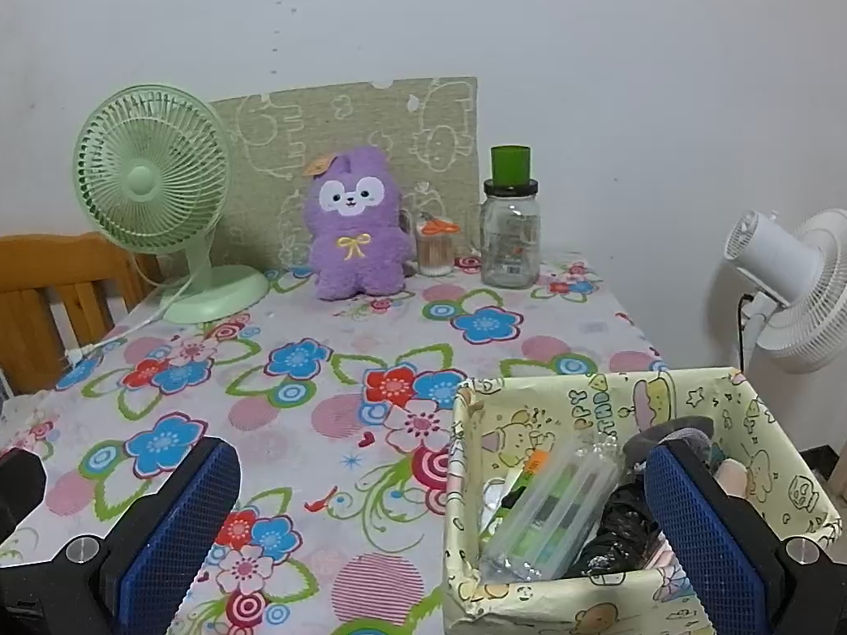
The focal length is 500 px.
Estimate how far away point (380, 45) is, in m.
0.667
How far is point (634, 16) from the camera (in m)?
0.653
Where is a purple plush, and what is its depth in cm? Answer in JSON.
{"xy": [361, 249], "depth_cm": 65.6}
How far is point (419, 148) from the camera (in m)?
0.739
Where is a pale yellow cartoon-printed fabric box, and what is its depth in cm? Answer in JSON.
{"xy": [573, 623], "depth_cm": 17.1}
